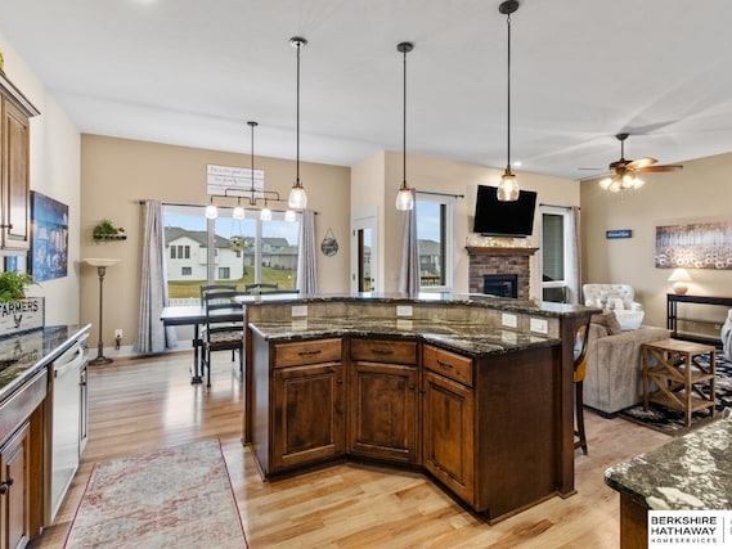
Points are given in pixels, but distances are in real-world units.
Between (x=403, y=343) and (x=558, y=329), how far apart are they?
0.94 m

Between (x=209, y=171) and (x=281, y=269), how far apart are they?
1845 millimetres

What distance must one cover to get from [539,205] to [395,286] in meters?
3.49

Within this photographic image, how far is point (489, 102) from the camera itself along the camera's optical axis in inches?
164

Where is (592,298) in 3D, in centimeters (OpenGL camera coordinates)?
(426, -46, -730)

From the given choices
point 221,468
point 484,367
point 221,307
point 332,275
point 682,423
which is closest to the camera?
point 484,367

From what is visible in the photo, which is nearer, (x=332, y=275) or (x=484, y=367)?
(x=484, y=367)

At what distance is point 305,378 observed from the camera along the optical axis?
2553 mm

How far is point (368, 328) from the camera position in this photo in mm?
2723

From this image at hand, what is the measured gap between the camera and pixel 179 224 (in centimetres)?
610

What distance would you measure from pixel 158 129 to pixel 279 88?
7.24ft

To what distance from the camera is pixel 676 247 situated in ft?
21.8

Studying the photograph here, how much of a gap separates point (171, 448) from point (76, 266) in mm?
3504

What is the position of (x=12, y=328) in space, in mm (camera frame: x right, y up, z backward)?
(-1983, -304, -2345)

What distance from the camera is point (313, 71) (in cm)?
356

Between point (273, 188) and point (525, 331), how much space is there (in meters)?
4.99

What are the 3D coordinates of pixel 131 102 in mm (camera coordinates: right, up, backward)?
(-2465, 1823, -4347)

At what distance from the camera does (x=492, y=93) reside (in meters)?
3.94

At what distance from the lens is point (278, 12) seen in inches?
107

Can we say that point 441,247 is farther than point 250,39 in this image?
Yes

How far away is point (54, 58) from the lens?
3449 millimetres

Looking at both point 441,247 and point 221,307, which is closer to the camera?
point 221,307

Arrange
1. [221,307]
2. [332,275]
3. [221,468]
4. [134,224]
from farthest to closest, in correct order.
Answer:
[332,275] → [134,224] → [221,307] → [221,468]
